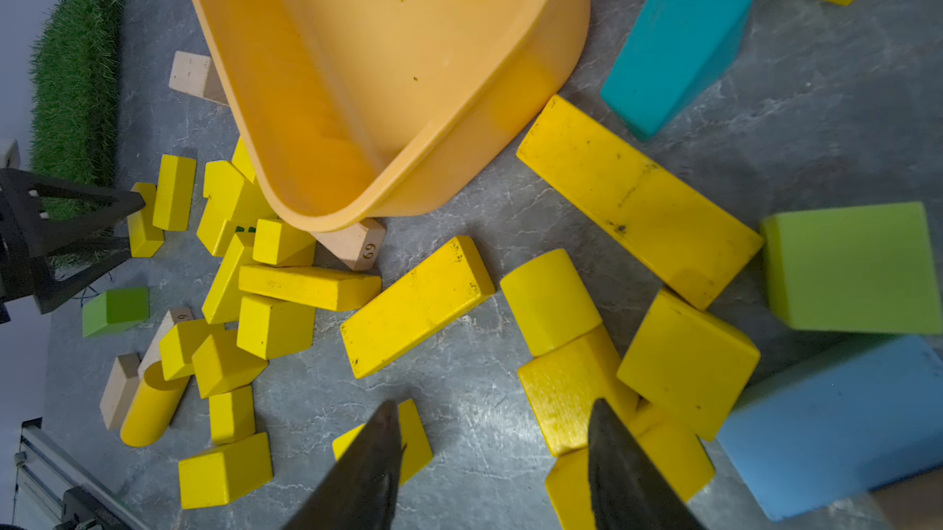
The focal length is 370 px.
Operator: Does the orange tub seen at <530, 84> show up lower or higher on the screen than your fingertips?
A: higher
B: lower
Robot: A: higher
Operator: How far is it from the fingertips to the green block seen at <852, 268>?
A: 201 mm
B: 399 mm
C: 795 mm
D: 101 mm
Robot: D: 101 mm
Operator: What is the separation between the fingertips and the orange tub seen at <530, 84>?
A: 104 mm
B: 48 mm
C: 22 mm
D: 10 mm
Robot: A: 104 mm
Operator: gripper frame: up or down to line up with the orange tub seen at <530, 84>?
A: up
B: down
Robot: A: up
